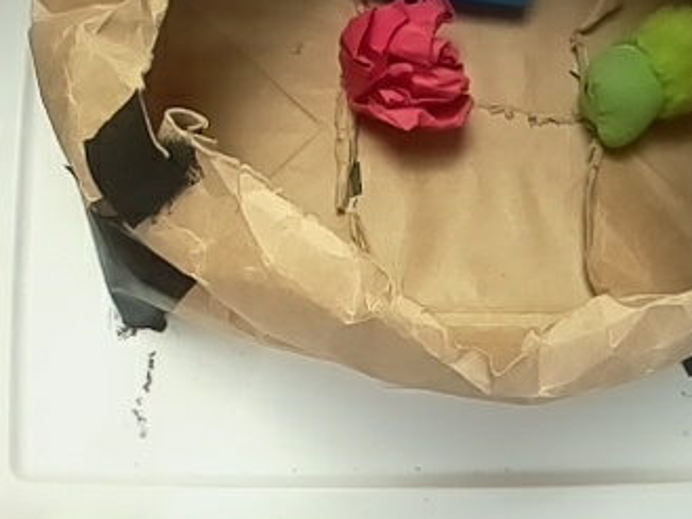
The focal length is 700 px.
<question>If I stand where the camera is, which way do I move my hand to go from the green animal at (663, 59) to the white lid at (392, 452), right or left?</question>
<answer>left</answer>
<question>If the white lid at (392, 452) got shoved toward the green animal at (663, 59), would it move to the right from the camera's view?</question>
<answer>yes</answer>
